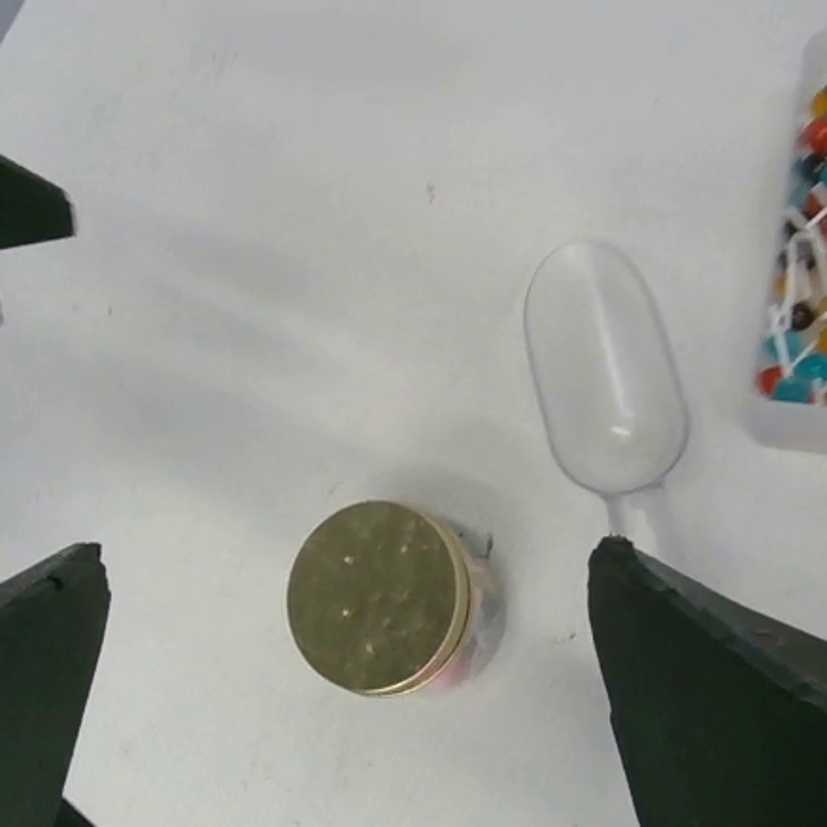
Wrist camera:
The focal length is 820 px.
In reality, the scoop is 65 mm wide.
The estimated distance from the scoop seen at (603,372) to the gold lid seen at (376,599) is 162 mm.
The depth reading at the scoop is 401 mm.
